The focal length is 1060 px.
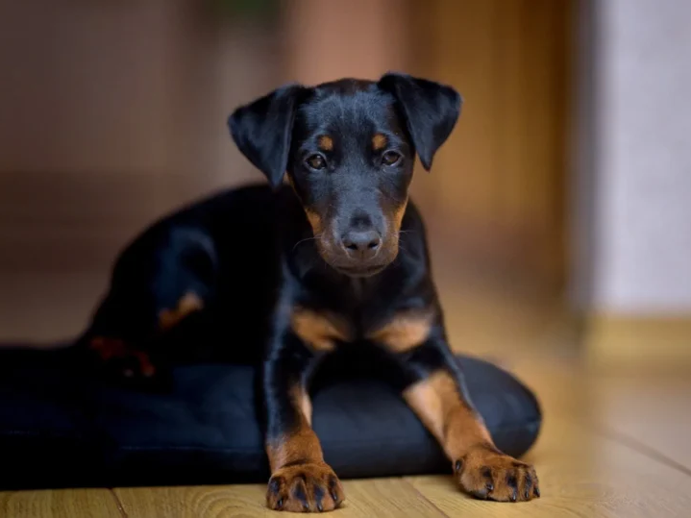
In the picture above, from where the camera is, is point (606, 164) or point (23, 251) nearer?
point (606, 164)

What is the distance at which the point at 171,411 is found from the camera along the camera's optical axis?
2381mm

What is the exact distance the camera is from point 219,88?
18.2ft

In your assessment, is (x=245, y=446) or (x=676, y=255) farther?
(x=676, y=255)

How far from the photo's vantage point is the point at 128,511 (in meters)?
2.01

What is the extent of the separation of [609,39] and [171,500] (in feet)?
10.4

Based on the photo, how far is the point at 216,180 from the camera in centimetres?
554

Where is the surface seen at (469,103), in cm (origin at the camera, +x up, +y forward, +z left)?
(82, 561, -65)

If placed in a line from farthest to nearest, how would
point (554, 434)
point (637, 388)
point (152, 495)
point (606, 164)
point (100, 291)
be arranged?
point (100, 291) → point (606, 164) → point (637, 388) → point (554, 434) → point (152, 495)

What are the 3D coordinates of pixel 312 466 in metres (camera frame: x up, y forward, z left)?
(-0.39, 2.00, 0.06)

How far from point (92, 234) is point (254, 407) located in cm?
338

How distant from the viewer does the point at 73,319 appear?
5.04m

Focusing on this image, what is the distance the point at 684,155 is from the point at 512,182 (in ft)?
3.82

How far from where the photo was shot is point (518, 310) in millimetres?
5311

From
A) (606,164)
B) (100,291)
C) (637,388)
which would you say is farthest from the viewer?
(100,291)

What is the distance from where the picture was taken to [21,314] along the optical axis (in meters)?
5.14

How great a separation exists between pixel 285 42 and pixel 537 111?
1376 millimetres

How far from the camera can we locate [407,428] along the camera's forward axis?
2361 millimetres

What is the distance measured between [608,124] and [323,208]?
267 cm

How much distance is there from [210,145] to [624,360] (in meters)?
2.42

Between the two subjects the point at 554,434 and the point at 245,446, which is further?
the point at 554,434

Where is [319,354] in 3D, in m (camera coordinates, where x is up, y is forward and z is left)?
(-0.21, 2.39, 0.06)

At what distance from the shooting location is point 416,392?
2.44 meters
